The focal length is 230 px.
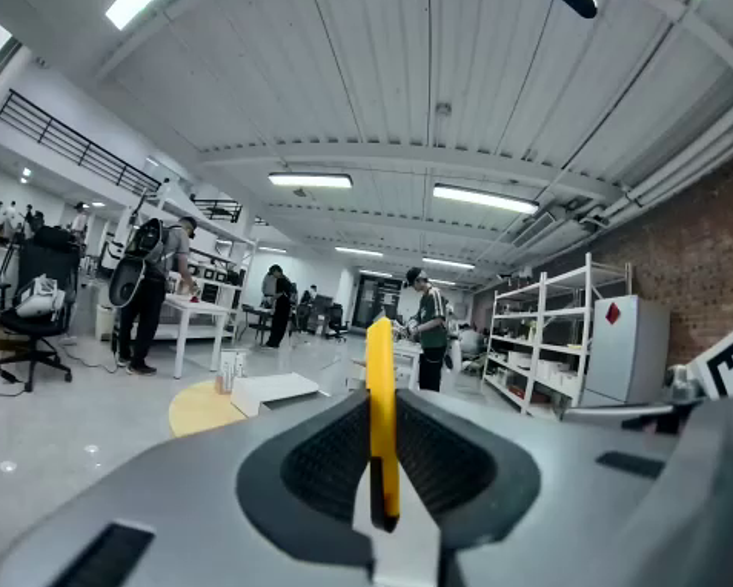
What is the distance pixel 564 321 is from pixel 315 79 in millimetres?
4418

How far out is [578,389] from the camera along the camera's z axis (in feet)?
5.534

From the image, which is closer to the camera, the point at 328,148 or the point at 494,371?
the point at 328,148

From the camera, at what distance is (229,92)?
174.1cm

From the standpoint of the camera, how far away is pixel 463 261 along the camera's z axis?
491.8 centimetres

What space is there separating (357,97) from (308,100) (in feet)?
1.685

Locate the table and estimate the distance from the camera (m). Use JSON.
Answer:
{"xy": [206, 407], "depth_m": 0.563}

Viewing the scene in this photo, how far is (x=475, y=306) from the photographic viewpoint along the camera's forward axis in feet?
17.225

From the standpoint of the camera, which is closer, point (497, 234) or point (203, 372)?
point (203, 372)

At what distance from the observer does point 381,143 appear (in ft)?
7.516

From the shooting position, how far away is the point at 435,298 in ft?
7.879

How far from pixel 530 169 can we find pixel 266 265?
5.604m

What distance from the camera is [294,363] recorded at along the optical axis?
3655 mm

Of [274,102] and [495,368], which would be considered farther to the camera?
[495,368]

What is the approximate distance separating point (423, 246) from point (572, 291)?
3225 mm

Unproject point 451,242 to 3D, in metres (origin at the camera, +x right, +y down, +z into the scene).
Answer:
(1.810, -1.094, 4.696)

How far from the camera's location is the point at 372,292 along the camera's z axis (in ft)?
19.274

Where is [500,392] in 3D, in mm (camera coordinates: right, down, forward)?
(2490, 1905, 3844)
